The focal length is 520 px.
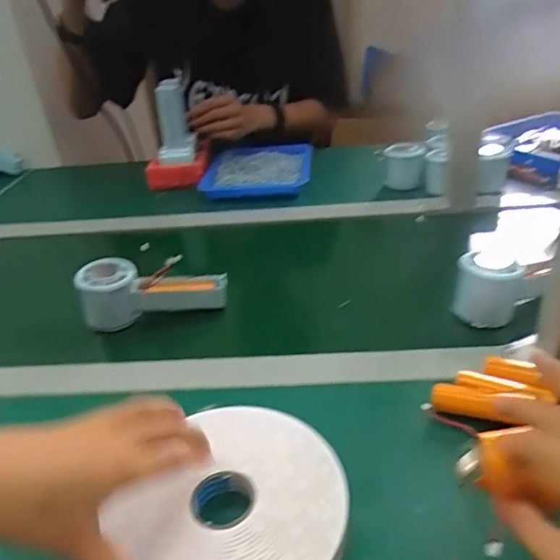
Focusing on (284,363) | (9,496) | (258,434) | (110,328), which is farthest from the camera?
(110,328)

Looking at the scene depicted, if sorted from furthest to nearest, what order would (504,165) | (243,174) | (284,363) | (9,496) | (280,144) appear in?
1. (280,144)
2. (243,174)
3. (504,165)
4. (284,363)
5. (9,496)

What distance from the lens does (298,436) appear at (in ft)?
1.237

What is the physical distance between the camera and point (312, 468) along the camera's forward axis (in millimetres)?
355

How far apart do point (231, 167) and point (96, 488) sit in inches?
28.03

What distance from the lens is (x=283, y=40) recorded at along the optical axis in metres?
1.090

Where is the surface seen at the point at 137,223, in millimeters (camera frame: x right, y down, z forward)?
(-215, -86, 789)

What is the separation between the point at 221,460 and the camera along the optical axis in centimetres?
36.8

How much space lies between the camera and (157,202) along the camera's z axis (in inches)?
34.66

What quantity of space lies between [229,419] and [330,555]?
127 mm

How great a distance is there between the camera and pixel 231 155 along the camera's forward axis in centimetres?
95.2

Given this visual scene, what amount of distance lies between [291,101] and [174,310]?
0.637 meters

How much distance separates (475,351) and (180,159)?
1.941 ft

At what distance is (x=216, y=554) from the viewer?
0.312 m

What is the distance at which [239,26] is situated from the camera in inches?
40.70

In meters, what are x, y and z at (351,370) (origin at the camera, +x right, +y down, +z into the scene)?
(0.067, 0.085, 0.488)

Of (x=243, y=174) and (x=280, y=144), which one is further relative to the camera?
(x=280, y=144)

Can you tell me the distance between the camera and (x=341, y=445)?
398 mm

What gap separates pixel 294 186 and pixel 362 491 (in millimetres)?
538

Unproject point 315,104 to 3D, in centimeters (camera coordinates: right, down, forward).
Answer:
(7.0, -35.0, 104.1)

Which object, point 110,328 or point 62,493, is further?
point 110,328

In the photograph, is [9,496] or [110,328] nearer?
[9,496]

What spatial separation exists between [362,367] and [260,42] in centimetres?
83.6
